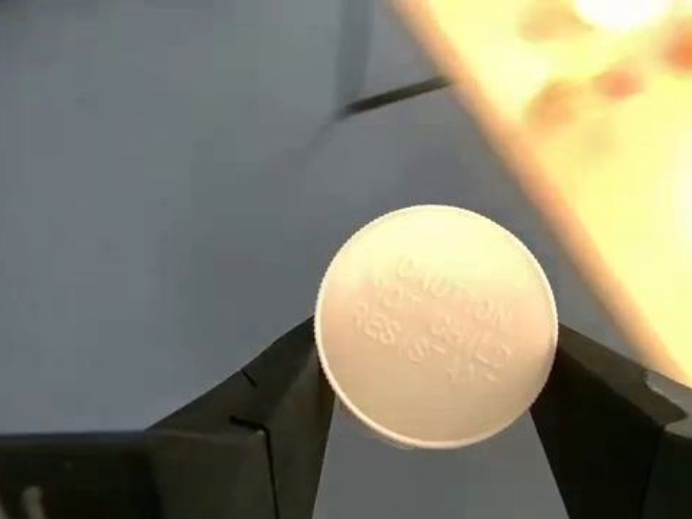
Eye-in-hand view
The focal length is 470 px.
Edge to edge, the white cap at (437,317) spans 1.7 inches.
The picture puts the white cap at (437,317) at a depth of 3.4 inches.
